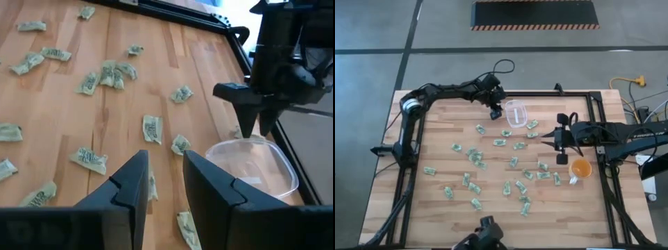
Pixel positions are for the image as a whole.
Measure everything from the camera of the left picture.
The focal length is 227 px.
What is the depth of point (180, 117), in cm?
42.3
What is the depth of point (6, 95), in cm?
34.5
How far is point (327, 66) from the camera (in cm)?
30.8
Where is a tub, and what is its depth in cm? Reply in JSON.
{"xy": [251, 166], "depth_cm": 39.7}
